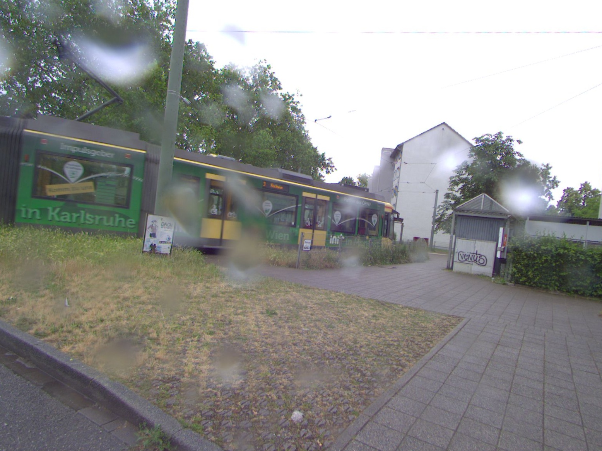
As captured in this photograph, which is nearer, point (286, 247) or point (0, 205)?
point (0, 205)

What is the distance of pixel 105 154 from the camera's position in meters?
11.5

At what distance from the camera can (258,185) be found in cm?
1433

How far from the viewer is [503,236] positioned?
12717 millimetres

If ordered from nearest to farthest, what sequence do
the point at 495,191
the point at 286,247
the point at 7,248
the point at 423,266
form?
the point at 7,248 → the point at 286,247 → the point at 423,266 → the point at 495,191

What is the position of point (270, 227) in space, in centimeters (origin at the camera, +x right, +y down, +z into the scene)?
(-115, 6, 1478)

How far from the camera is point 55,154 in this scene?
11.0 m

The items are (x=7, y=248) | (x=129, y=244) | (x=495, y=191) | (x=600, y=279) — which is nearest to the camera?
(x=7, y=248)

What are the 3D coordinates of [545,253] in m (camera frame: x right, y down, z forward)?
(7.70, 0.85, 11.50)

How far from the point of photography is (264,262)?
12564mm

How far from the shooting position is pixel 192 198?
12763 mm

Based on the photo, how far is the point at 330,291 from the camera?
27.1 ft

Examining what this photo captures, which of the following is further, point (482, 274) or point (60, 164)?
point (482, 274)

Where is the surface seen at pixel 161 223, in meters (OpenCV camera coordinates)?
(-3.29, -0.03, 9.33)

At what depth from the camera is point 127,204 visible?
1170 cm

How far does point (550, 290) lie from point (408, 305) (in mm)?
6757

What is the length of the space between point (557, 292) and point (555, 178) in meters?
64.1

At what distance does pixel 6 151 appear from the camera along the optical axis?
1059 cm

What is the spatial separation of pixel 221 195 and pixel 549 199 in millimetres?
67347

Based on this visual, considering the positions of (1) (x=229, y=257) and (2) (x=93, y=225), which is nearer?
(2) (x=93, y=225)

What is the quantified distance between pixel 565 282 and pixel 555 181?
2487 inches

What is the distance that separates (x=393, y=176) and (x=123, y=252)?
5780cm

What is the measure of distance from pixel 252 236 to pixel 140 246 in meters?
4.85
